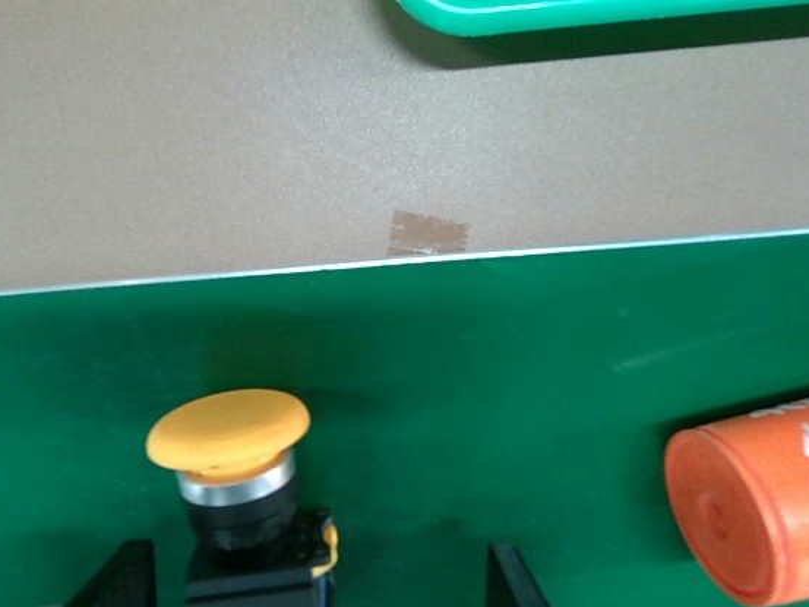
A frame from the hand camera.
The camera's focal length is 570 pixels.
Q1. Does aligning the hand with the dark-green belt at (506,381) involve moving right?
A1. yep

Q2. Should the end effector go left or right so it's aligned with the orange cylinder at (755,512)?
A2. Compared with the jaws, the orange cylinder at (755,512) is off to the right.

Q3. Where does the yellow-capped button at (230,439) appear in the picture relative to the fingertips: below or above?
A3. The yellow-capped button at (230,439) appears above the fingertips in the picture.

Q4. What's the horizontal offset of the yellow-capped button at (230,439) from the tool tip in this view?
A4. With respect to the gripper tips, the lateral displacement of the yellow-capped button at (230,439) is 2 centimetres to the left.

